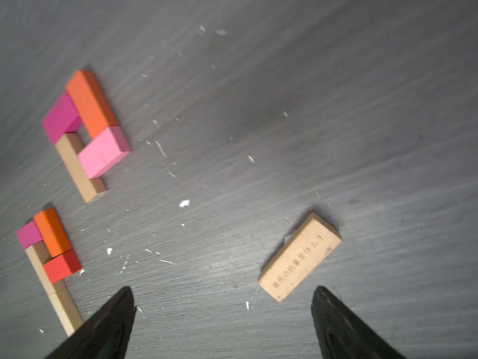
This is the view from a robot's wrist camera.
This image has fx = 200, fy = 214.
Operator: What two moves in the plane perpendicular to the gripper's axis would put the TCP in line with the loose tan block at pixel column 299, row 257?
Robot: 57 mm right and 34 mm down
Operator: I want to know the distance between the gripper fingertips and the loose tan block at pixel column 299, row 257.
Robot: 86 mm
